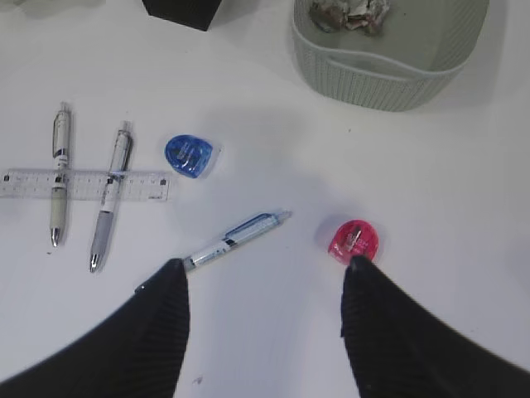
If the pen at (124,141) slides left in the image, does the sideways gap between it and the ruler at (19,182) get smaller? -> Yes.
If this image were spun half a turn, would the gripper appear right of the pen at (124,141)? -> No.
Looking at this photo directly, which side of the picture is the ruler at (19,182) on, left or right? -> Left.
